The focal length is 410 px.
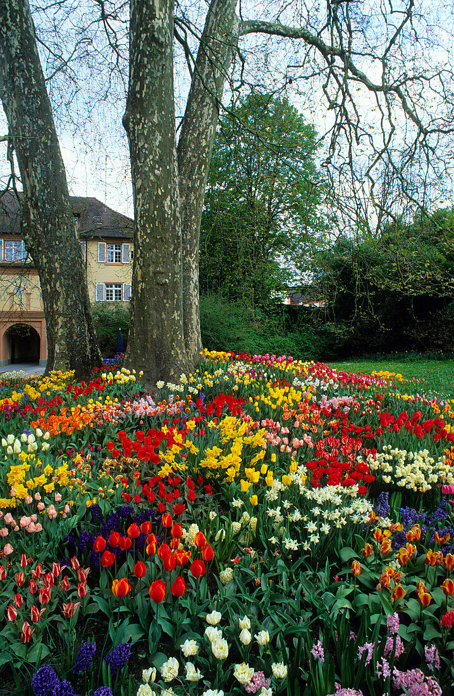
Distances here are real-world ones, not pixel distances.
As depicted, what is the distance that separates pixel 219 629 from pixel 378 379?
531 centimetres

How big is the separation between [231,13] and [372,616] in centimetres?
785

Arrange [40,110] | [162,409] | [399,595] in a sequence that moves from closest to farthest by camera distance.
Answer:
[399,595] < [162,409] < [40,110]

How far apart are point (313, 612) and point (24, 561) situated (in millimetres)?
1122

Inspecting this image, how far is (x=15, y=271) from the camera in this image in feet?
85.1

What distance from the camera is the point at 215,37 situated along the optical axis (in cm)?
632

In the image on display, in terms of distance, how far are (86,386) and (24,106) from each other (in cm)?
371

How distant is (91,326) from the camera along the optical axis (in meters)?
5.71

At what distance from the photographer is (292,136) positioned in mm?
15625

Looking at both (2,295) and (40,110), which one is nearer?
(40,110)

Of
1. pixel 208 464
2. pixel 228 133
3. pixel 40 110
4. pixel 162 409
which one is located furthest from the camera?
pixel 228 133

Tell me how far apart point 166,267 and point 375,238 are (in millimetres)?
3222

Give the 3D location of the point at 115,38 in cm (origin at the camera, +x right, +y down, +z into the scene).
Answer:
(-215, -597, 787)

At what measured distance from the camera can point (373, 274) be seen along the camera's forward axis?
7340mm

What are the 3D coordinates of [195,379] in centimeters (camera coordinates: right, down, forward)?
(-35, 36, 462)

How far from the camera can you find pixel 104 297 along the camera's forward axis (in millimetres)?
29828

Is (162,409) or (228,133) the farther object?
(228,133)

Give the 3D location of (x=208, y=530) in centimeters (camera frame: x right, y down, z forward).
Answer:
(-8, 86, 191)

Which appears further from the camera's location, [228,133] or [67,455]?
[228,133]

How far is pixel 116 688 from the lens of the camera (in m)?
1.18

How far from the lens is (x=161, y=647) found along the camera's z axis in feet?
4.79

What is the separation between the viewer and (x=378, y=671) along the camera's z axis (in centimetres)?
119

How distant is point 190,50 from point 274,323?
11.4 m
